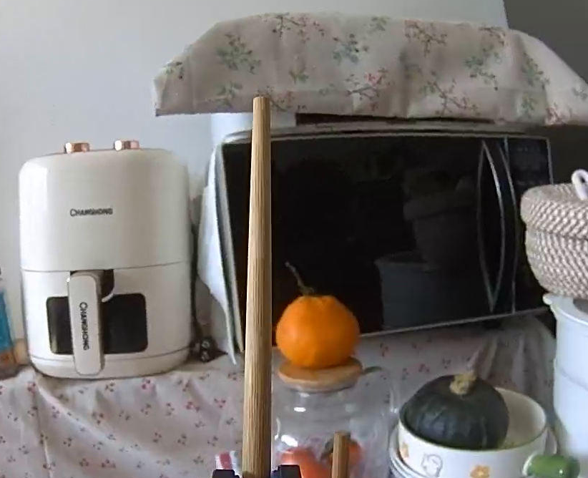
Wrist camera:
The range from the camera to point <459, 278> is 686 millimeters.
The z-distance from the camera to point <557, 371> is 483 millimeters.
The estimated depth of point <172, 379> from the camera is 641 millimeters.
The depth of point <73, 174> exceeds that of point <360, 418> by 90 millimeters.
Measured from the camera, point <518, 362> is 740 millimeters away.
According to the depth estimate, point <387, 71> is 608 millimeters from the camera.
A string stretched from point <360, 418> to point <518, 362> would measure 348 millimeters.
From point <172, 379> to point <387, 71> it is 465 millimeters.
